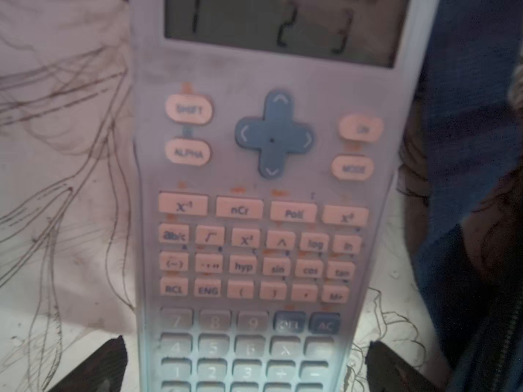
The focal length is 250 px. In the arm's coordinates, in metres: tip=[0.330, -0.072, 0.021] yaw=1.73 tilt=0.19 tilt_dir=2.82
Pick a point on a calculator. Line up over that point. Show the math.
Calculator: at (260, 228)
Where the gripper would land: (242, 356)
Offset right in the picture ≈ 0.005 m
Offset up in the picture ≈ 0.051 m
Picture right, in the arm's axes = (cos(yaw), sin(yaw)) = (cos(1.73), sin(1.73)) = (-0.159, 0.987)
Picture up, in the arm's axes = (-sin(yaw), cos(yaw)) = (-0.987, -0.159)
Move = offset right · picture right + offset up · picture up = 0.005 · (-0.159, 0.987) + 0.051 · (-0.987, -0.159) = (-0.051, -0.003) m
New position = tip + move = (0.330, -0.072) + (-0.051, -0.003) = (0.279, -0.075) m
Distance to move = √((-0.051)² + (-0.003)²) = 0.051 m
Lined up before the move (within 0.02 m)? 0.051 ≥ 0.02, so no
